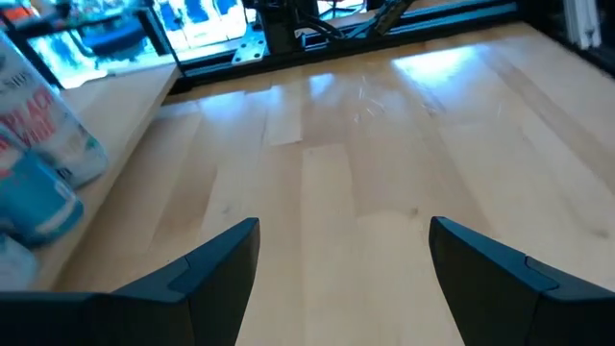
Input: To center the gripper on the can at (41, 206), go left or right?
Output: left
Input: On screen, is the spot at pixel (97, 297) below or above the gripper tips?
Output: Below.
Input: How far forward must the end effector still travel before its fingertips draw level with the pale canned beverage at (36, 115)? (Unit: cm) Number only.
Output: 13.1
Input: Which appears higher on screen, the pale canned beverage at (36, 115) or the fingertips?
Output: The pale canned beverage at (36, 115).
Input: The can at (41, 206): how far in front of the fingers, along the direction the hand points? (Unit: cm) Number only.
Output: 10.6
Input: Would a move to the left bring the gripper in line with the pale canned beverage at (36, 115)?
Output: Yes.
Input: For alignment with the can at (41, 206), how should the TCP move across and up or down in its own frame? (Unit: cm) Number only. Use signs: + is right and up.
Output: (-20.6, -4.2)
